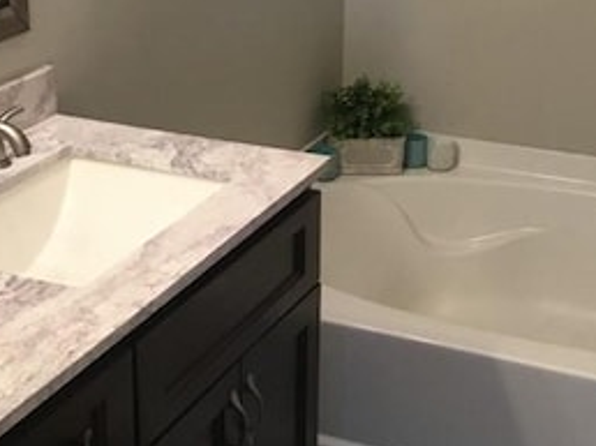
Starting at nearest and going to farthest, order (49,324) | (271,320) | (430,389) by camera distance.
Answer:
(49,324), (271,320), (430,389)

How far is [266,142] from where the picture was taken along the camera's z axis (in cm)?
309

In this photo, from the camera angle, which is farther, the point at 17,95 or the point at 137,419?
the point at 17,95

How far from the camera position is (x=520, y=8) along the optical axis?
10.5ft

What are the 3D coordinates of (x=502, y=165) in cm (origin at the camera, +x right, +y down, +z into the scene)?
(50, -14, 336)

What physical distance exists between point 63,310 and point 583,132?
1.98 meters

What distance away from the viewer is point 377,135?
331 cm

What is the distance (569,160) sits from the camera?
3.29 m

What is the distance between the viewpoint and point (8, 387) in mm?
1370

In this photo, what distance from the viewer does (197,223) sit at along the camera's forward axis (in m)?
1.77

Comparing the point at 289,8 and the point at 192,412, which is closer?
the point at 192,412

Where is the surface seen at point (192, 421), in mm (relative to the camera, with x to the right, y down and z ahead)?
(-133, 251, 1754)

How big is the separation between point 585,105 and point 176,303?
1.81m

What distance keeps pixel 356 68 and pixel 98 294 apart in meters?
1.95

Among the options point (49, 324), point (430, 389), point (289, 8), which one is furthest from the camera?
point (289, 8)

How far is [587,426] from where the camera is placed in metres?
2.48

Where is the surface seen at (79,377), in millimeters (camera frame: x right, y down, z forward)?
(-233, 165, 1474)

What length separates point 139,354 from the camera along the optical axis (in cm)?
158

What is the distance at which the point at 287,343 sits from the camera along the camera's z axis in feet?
6.63

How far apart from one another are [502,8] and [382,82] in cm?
36

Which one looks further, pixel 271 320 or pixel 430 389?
pixel 430 389

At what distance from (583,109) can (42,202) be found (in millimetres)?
1610

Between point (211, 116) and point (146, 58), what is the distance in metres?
0.31
